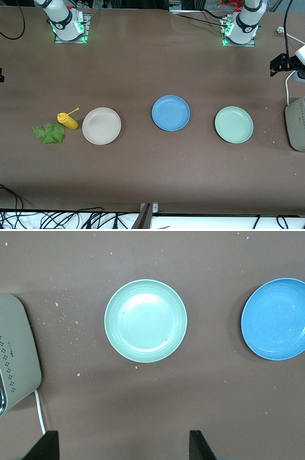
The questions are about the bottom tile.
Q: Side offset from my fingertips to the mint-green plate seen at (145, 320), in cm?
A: right 2.7 centimetres
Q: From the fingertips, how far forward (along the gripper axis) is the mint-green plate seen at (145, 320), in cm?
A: 39.3 centimetres
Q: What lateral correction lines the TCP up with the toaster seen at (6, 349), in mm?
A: left 245 millimetres
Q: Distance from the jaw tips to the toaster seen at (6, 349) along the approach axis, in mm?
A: 263 millimetres
